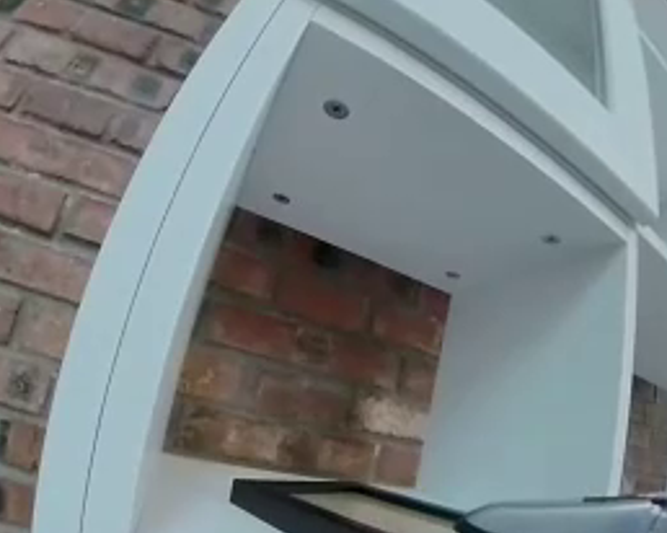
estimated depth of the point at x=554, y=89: 21.4 centimeters
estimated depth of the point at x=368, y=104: 22.1 centimeters
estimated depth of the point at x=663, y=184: 55.7 centimeters
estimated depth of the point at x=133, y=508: 10.4 centimeters
